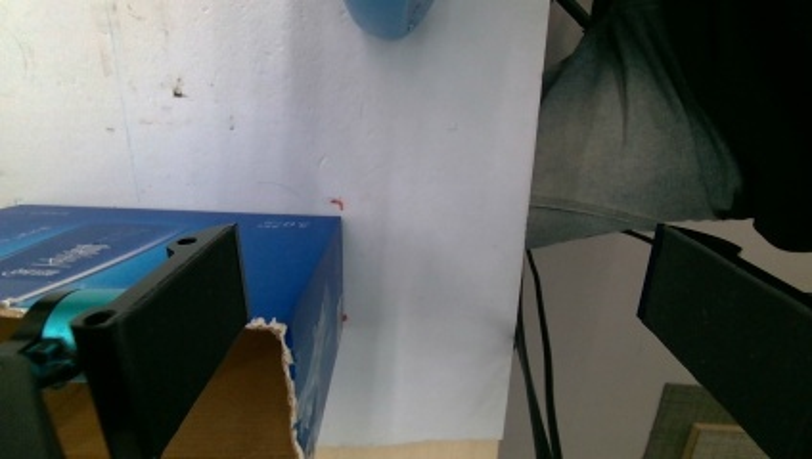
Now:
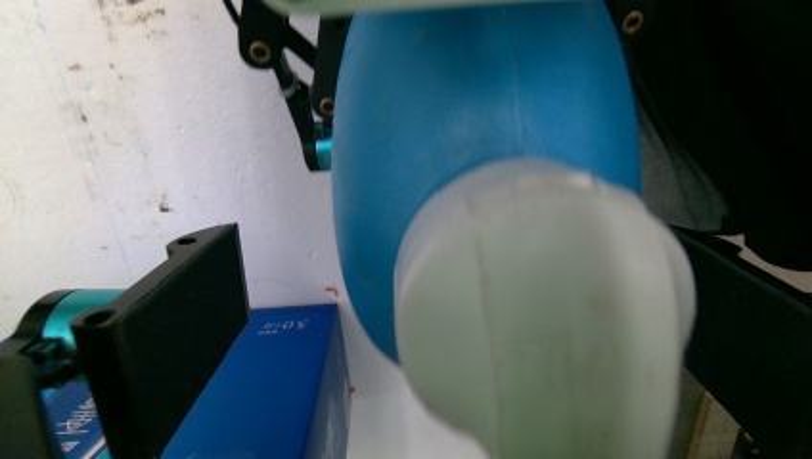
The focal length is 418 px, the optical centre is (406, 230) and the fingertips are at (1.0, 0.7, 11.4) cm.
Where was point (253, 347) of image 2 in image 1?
[252, 234]
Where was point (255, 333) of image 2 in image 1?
[254, 226]
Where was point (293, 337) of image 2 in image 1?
[293, 233]
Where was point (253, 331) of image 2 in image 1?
[252, 224]
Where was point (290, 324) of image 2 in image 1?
[291, 223]
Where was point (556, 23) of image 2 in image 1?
out of view
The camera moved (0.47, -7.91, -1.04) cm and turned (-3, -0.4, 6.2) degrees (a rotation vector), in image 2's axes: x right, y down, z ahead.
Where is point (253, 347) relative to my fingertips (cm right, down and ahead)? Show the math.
In image 1: (252, 234)
Lens distortion: small
Corrected for the turn = (252, 234) rotated by (3, 0.4, -6.2) degrees = (255, 229)
Disparity in y = 229 − 347 = -118 px
Pixels from centre = 229 − 230 = -1 px
Depth = (focal length × move down − pixels from centre × move ahead) / disparity = (418 × (-7.91) − (-1) × (-1.04)) / (-118) = (-3306.38 − 1.04) / (-118) = -3307.42 / (-118) = 28.0 cm
Right of the camera = (x − centre x) × depth / focal length = (253 − 406) × 28.0 / 418 = -10.2 cm
Down from the camera = (y − centre y) × depth / focal length = (347 − 230) × 28.0 / 418 = 7.8 cm
Offset = (right, down, depth) − fingertips = (-10.2, 7.8, 28.0) − (1.0, 0.7, 11.4) = (-11.2, 7.1, 16.6) cm
Between the fingers? no
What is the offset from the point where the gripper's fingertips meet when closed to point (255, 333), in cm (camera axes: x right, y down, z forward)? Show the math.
In image 1: (254, 226)
Lens distortion: small
Corrected for the turn = (254, 226) rotated by (3, 0.4, -6.2) degrees = (256, 220)
Disparity in y = 220 − 333 = -113 px
Pixels from centre = 220 − 230 = -10 px
Depth = (focal length × move down − pixels from centre × move ahead) / disparity = (418 × (-7.91) − (-10) × (-1.04)) / (-113) = (-3306.38 − 10.4) / (-113) = -3316.78 / (-113) = 29.4 cm
Right of the camera ≈ -10.7 cm
Down from the camera ≈ 7.4 cm
Offset = (right, down, depth) − fingertips = (-10.7, 7.4, 29.4) − (1.0, 0.7, 11.4) = (-11.7, 6.7, 18.0) cm
Between the fingers? no
